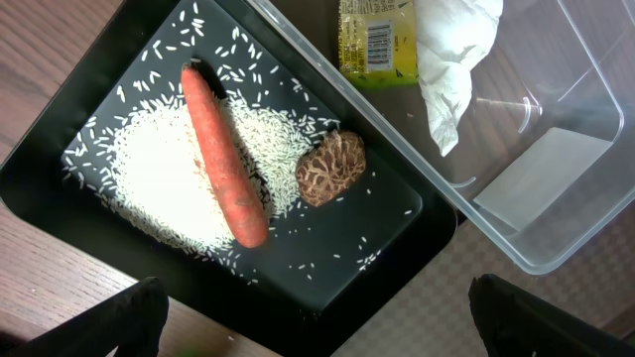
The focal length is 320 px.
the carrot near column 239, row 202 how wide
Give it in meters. 0.024
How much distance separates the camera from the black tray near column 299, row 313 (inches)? 12.2
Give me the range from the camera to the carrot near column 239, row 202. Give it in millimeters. 229
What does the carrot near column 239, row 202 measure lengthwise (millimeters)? 132
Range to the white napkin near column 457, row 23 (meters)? 0.218
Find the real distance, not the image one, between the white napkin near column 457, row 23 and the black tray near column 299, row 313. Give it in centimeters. 27.7
